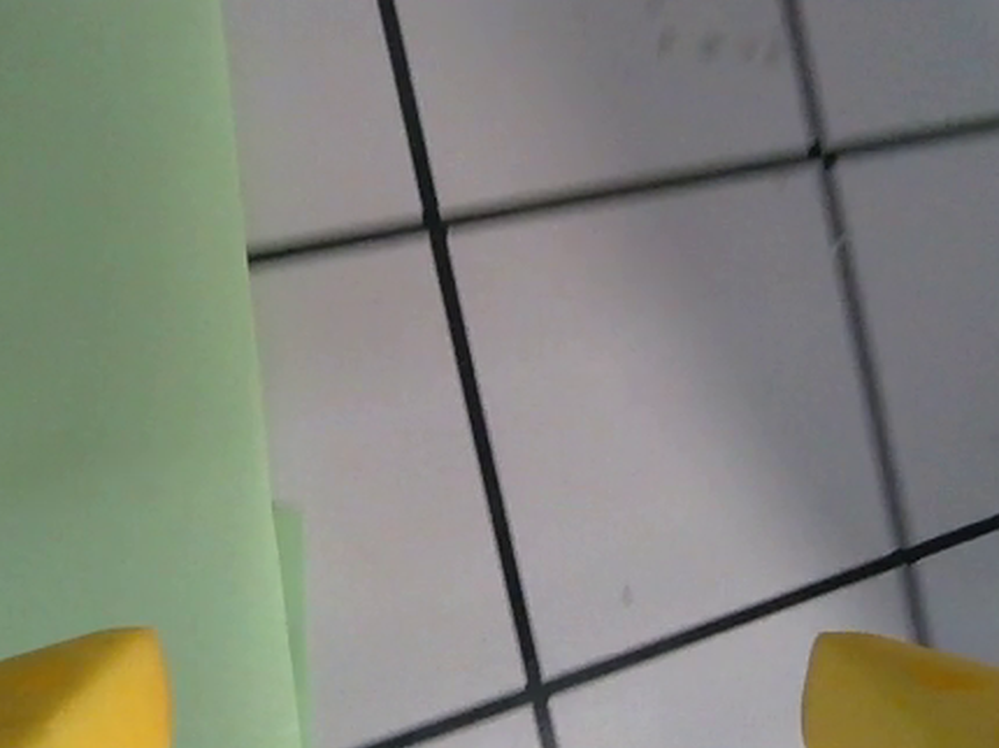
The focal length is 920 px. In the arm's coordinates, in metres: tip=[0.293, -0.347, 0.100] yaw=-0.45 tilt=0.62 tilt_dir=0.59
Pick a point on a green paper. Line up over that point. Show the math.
Green paper: at (1, 454)
Spot straight below the gripper: (317, 545)
Gap right in the picture ≈ -0.057 m
Gap up in the picture ≈ 0.018 m
Picture right, in the arm's axes = (cos(yaw), sin(yaw)) = (cos(-0.45), sin(-0.45)) = (0.900, -0.435)
Picture up, in the arm's axes = (-sin(yaw), cos(yaw)) = (0.435, 0.900)
Move = gap right * picture right + gap up * picture up = -0.057 * (0.900, -0.435) + 0.018 * (0.435, 0.900) = (-0.043, 0.041) m
Goal = tip + move = (0.293, -0.347) + (-0.043, 0.041) = (0.250, -0.306) m
Length of the move = sqrt((-0.043)^2 + 0.041^2) = 0.059 m
Already lined up (within 0.02 m)? 0.059 >= 0.02, so no
